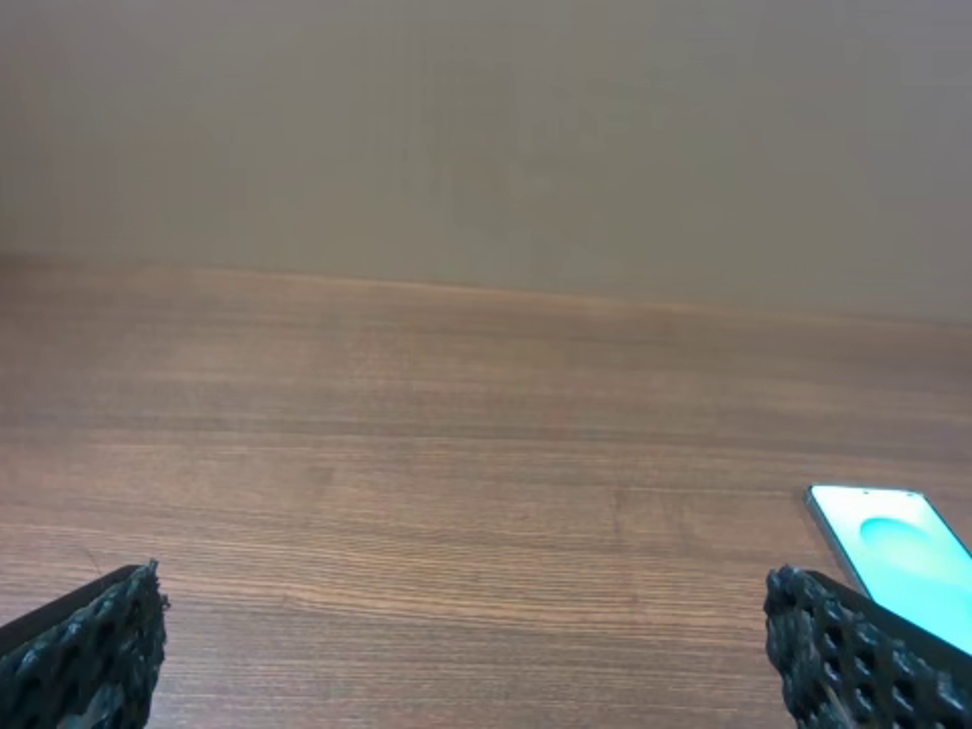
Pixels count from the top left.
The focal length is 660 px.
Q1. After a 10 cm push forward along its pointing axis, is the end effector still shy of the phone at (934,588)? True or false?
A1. True

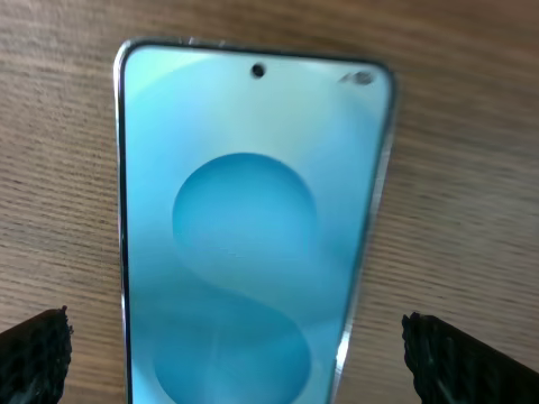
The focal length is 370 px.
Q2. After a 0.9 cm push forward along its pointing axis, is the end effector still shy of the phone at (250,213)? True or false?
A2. True

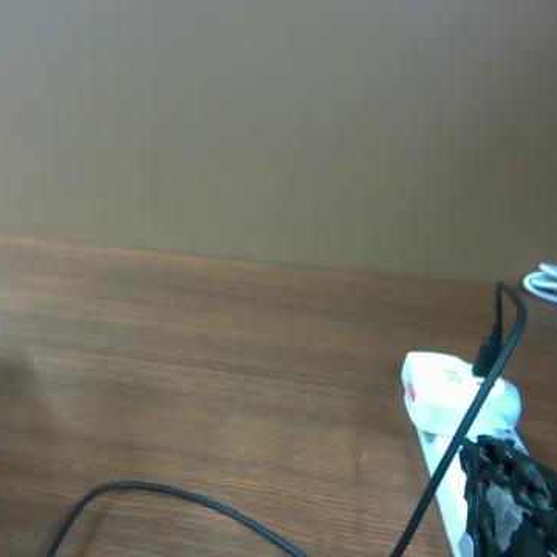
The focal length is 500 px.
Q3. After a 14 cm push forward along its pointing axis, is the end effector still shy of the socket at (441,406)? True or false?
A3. True

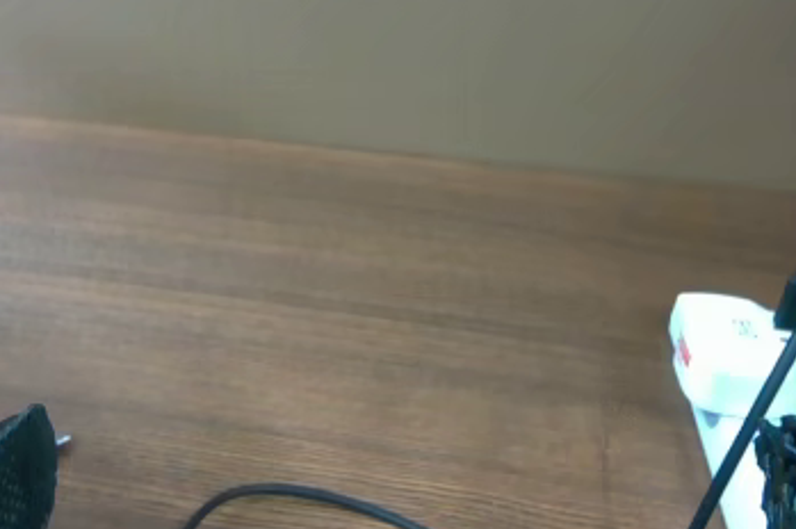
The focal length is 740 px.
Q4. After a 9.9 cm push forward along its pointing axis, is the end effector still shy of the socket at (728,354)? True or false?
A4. True

